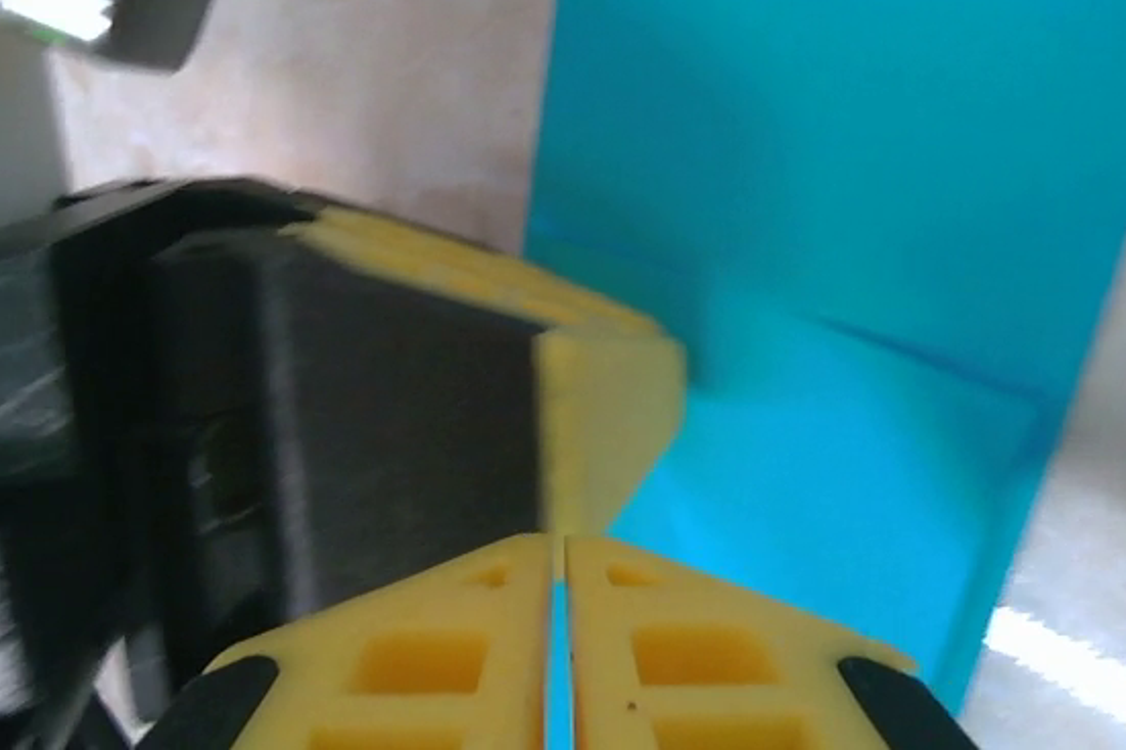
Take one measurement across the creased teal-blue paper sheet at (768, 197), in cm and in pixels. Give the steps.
Actual span ≈ 9.3 cm
Edges: (538, 168), (1121, 243)
Apparent span = √((1121 - 538)² + (243 - 168)²) = 588 px
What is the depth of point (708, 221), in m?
0.132
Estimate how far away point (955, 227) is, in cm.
10.8
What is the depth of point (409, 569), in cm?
9.6
